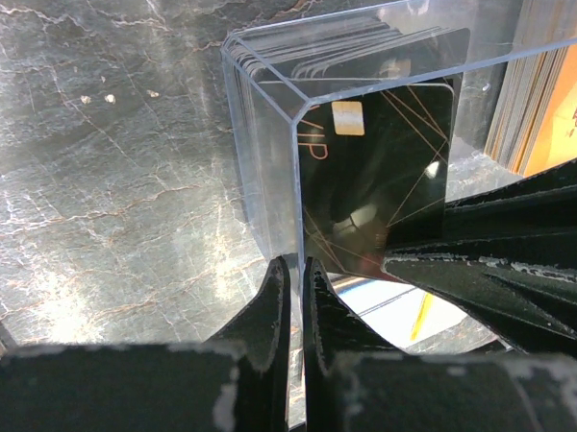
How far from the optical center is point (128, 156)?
0.15m

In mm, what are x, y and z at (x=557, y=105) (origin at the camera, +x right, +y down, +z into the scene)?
(121, -50, 181)

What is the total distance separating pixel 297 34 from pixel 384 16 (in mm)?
36

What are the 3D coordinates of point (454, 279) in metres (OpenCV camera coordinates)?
(0.053, 0.020, 0.130)

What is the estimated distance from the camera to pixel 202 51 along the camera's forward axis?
0.458ft

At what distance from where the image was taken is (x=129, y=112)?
0.14 meters

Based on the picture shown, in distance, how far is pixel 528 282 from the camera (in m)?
0.12

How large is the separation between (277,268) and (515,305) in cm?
7.5

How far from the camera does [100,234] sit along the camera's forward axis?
0.542 ft

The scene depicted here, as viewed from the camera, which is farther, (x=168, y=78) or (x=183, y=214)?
(x=183, y=214)

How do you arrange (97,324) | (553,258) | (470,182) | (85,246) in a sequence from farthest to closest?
1. (470,182)
2. (97,324)
3. (85,246)
4. (553,258)

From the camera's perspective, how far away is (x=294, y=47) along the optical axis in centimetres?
13.0

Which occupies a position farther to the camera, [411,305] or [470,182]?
[411,305]

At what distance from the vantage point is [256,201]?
0.17 meters

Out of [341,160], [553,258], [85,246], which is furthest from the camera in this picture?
[85,246]

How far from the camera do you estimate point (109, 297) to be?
18.5cm

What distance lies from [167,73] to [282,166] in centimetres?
5.4

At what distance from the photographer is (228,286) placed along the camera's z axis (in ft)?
0.70

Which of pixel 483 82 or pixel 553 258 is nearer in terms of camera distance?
pixel 553 258

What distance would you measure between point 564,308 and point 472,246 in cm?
3.1

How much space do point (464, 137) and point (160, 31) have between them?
0.531 ft

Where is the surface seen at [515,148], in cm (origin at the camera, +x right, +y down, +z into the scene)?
(11.4, -3.4, 20.4)

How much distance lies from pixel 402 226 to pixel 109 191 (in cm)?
10.7
